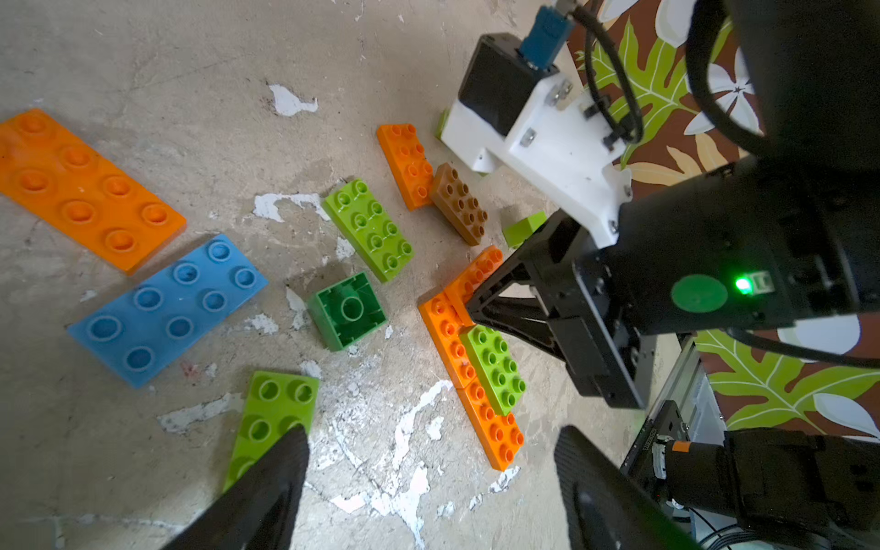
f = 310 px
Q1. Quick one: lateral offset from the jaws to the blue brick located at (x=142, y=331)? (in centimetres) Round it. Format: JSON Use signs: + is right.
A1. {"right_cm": -12}

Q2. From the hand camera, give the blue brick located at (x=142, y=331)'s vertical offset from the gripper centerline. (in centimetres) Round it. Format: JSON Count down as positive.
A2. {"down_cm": -1}

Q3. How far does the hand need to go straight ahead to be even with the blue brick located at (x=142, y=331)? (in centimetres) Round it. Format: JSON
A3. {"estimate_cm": 4}

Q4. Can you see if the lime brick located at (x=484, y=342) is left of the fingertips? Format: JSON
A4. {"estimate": false}

